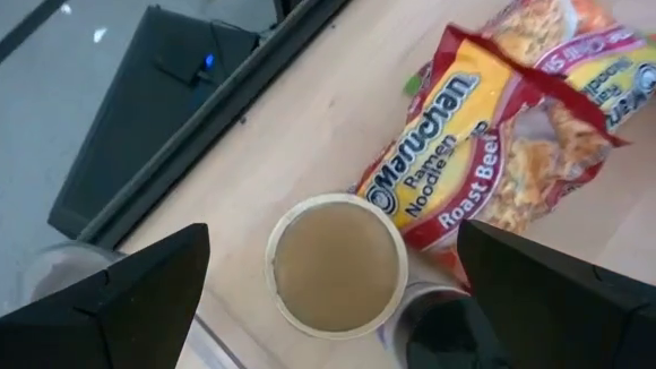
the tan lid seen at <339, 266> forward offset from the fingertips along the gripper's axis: 3cm.
